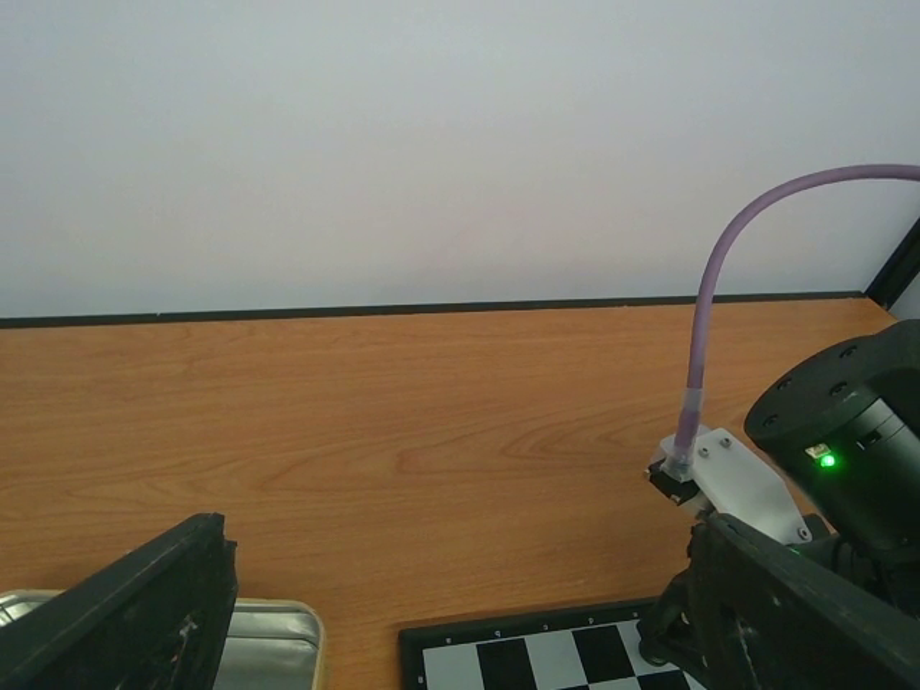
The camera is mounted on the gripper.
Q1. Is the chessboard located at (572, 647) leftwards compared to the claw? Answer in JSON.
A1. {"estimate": false}

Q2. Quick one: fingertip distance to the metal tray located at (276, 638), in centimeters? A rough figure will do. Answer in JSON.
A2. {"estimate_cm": 31}

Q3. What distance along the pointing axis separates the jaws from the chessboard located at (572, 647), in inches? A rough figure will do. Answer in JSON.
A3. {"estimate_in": 7}

